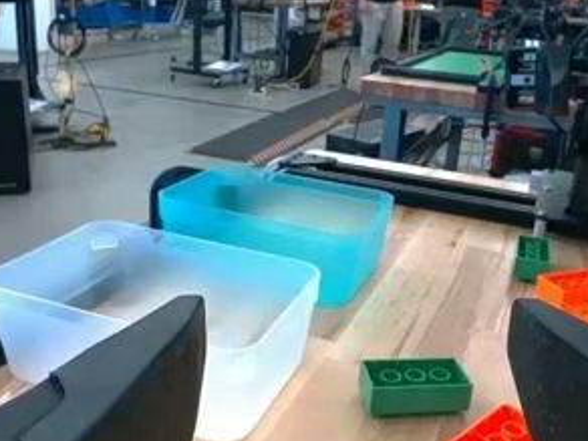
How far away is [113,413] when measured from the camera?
67 mm

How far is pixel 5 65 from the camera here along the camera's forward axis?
3.06 metres

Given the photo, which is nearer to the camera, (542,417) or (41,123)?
(542,417)

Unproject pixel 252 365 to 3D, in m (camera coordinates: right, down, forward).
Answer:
(-0.022, 0.077, 0.348)

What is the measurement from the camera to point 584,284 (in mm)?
538

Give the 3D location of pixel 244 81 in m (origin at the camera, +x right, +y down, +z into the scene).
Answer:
(-0.379, -1.080, 5.080)

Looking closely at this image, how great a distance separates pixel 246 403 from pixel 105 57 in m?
5.28

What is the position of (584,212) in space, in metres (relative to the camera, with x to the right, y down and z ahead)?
(0.316, -0.009, 0.697)

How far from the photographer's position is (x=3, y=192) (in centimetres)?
309.9

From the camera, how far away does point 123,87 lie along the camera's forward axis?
491.3 cm

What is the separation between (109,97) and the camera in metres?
4.69

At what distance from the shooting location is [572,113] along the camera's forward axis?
62.7 centimetres

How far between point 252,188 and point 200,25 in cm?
443.8

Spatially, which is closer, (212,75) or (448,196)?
(448,196)

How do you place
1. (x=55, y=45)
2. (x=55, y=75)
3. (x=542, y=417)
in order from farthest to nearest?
(x=55, y=75)
(x=55, y=45)
(x=542, y=417)

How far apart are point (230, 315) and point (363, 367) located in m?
0.13

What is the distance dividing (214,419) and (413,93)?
132.3cm

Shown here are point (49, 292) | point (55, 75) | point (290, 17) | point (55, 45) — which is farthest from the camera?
point (290, 17)

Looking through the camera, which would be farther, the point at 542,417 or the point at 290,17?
the point at 290,17

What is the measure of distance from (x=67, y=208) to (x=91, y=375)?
306.0cm

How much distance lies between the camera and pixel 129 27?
483.8 centimetres

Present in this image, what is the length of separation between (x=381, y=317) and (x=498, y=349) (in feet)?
0.30

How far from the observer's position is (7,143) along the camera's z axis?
303.2cm
